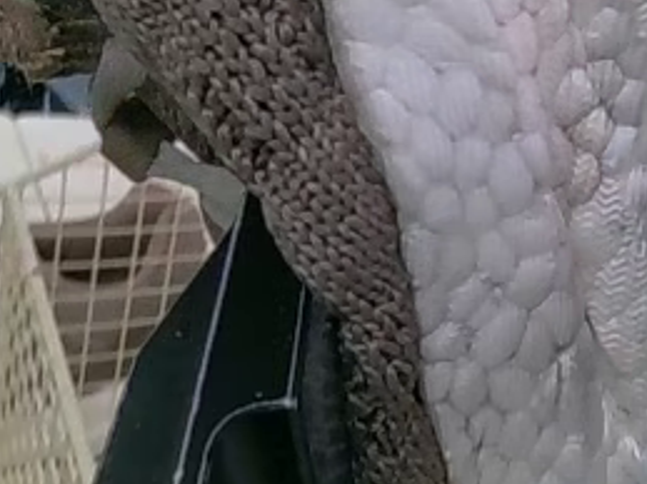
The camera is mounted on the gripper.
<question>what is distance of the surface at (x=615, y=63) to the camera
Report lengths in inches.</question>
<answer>approx. 2.7 in</answer>
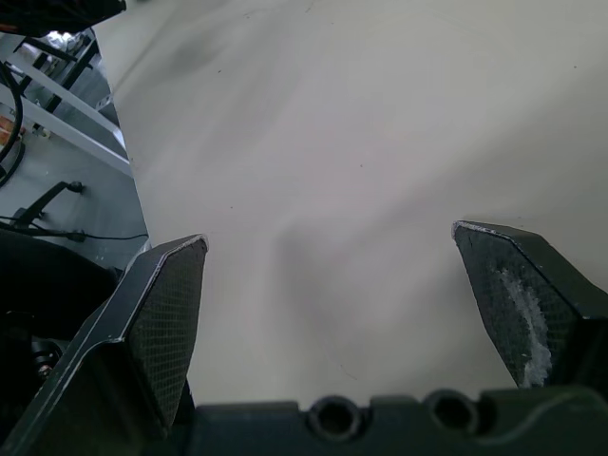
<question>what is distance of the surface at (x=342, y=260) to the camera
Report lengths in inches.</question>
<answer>approx. 5.0 in</answer>
